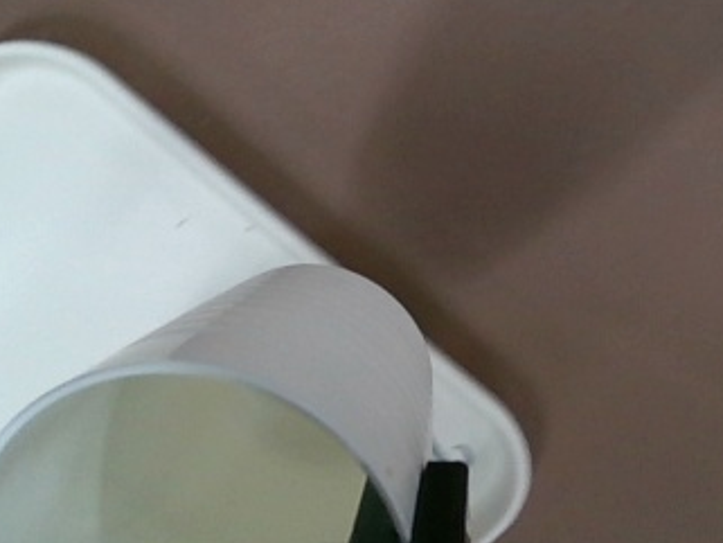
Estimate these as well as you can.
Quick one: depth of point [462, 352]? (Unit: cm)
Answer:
About 28.5 cm.
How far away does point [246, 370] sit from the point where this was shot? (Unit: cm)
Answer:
About 14.9 cm.
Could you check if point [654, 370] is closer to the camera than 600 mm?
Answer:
Yes.
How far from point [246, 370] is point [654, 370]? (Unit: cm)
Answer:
About 17.5 cm.
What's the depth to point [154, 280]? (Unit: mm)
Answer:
About 286 mm.
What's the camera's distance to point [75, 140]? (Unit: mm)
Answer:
About 272 mm.
